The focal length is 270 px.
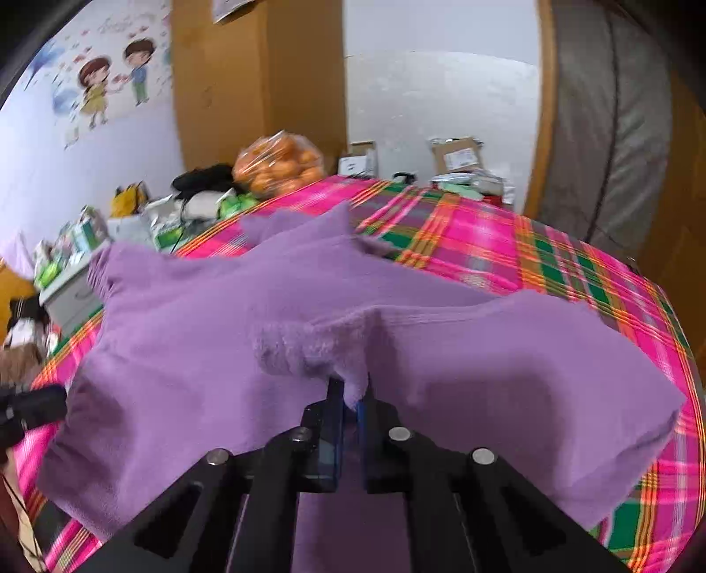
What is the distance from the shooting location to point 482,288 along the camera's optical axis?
0.24 meters

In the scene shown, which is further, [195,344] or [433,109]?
[433,109]

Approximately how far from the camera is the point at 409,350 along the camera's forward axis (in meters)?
0.13

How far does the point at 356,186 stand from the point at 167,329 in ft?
1.44

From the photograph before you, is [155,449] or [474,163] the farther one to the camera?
[474,163]

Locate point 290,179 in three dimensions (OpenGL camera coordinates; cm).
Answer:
(-17.6, 38.7, -72.5)

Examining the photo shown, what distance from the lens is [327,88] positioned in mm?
969

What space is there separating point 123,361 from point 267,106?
1.05 meters

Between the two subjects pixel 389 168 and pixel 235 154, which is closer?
pixel 235 154

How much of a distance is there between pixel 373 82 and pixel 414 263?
50.99 inches

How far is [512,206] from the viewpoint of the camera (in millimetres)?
1024

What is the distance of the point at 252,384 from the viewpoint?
0.12 m

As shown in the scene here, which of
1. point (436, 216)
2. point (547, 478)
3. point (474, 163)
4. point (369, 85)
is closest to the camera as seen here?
point (547, 478)

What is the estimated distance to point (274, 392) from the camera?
0.12 m

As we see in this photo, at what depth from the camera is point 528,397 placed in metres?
0.12

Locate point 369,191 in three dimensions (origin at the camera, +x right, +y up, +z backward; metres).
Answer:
(0.034, 0.212, -0.455)

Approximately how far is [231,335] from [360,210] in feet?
1.00

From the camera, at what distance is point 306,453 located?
0.234 ft

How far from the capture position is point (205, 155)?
1.10m

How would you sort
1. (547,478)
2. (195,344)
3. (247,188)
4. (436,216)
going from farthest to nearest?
(247,188) > (436,216) > (195,344) > (547,478)

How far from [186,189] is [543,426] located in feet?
3.29

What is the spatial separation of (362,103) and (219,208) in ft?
3.15

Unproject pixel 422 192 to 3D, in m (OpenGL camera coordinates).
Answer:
(0.132, 0.216, -0.454)
